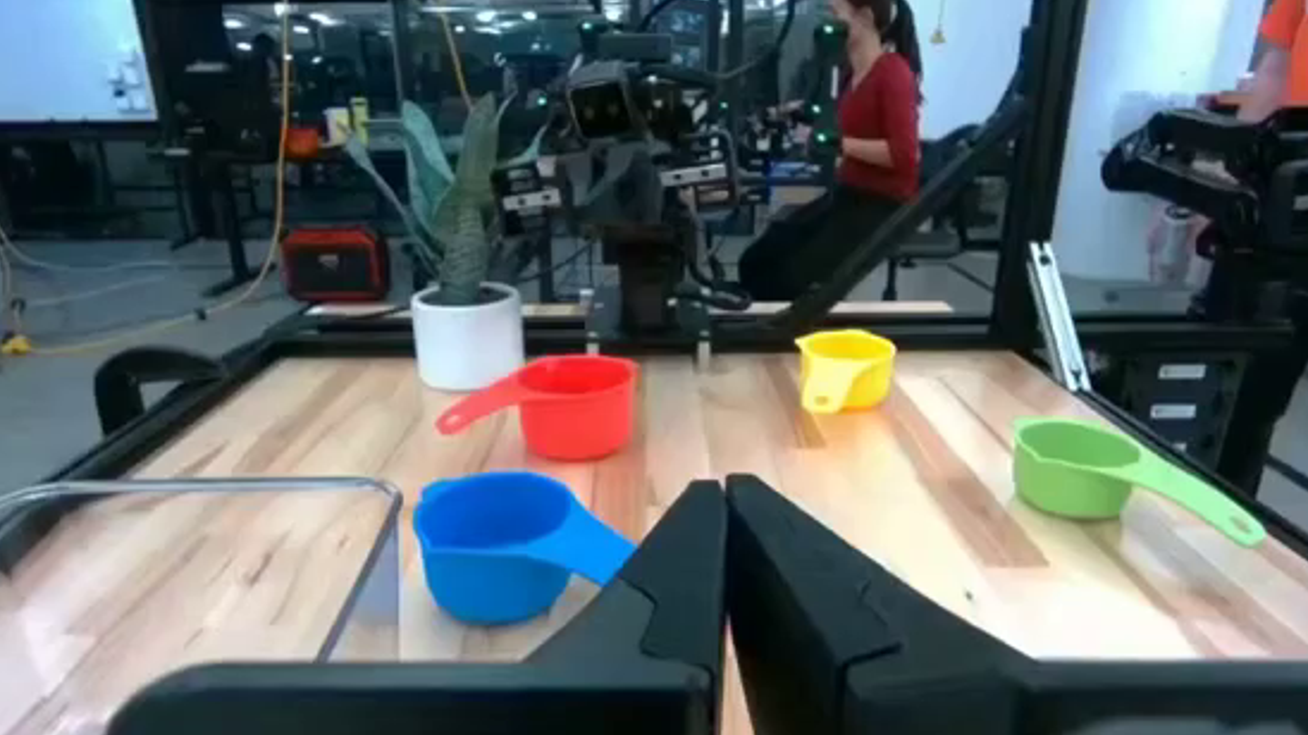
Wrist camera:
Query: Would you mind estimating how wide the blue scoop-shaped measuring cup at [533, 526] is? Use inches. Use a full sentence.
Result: Side to side, the width of the blue scoop-shaped measuring cup at [533, 526] is about 3.4 in.
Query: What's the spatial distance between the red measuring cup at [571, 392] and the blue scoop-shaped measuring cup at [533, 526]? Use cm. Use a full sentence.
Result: Between the red measuring cup at [571, 392] and the blue scoop-shaped measuring cup at [533, 526], the distance is 19.4 cm.
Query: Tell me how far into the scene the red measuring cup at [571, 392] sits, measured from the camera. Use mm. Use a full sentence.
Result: The z-distance from the camera to the red measuring cup at [571, 392] is 580 mm.
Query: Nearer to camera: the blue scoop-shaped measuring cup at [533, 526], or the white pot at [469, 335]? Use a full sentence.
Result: Depth-wise, of the blue scoop-shaped measuring cup at [533, 526] and the white pot at [469, 335], the nearer is the blue scoop-shaped measuring cup.
